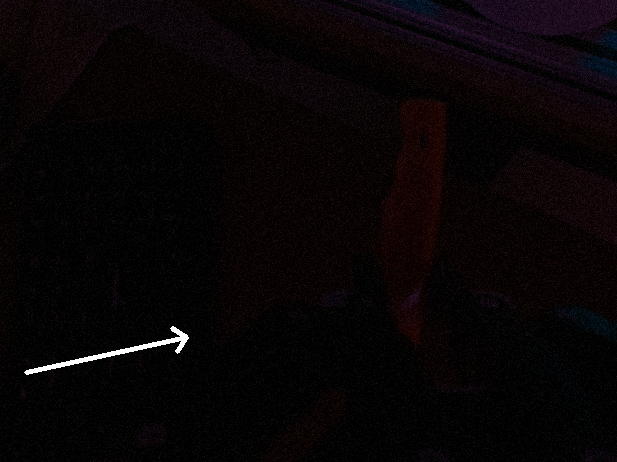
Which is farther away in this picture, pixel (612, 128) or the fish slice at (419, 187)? pixel (612, 128)
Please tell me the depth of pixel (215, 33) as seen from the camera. 121.2 centimeters
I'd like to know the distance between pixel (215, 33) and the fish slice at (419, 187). 120.1 centimeters
